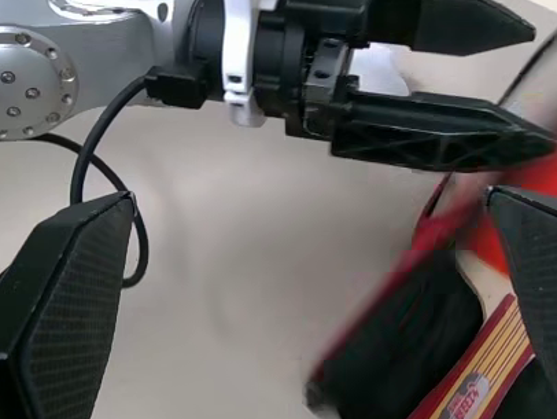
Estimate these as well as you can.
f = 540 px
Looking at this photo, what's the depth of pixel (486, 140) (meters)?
Pixel (486, 140) sits about 0.181m away.
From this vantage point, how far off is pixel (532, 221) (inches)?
It's about 3.6in away.
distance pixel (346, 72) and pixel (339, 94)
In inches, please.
About 0.9in.
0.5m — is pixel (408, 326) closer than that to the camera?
Yes
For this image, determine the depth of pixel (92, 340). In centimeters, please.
Pixel (92, 340) sits about 8.1cm away.
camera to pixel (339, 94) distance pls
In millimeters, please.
Maybe 188mm.
